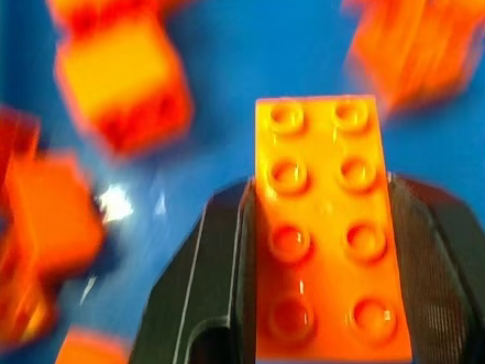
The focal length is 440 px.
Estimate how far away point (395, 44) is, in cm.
15.7
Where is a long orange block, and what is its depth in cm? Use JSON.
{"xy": [324, 228], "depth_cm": 9.3}
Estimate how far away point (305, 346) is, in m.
0.08
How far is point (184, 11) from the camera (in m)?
0.17
